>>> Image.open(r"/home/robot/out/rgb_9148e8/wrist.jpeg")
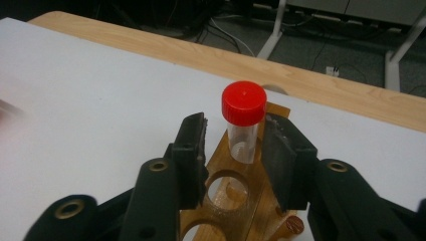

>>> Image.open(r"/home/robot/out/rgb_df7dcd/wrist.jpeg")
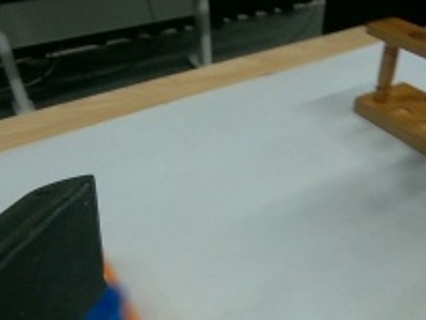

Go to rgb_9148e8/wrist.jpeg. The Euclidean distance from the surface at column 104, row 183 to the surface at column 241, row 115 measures 0.18 m.
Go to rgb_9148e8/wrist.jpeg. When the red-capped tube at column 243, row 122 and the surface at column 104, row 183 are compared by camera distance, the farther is the surface at column 104, row 183.
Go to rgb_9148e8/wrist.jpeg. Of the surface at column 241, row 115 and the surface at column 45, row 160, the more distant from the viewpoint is the surface at column 45, row 160.
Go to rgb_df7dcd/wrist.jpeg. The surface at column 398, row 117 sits 0.38 m from the camera.
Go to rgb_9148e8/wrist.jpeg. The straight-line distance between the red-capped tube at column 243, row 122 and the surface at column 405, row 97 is 0.35 m.
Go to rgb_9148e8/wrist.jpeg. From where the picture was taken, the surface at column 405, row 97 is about 0.31 m away.
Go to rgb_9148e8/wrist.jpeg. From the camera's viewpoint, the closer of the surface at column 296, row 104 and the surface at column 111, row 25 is the surface at column 296, row 104.
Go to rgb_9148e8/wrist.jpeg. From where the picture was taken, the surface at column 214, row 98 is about 0.29 m away.
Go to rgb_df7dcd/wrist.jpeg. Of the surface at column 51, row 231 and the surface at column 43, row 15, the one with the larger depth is the surface at column 43, row 15.
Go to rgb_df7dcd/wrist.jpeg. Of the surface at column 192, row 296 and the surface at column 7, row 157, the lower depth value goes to the surface at column 192, row 296.
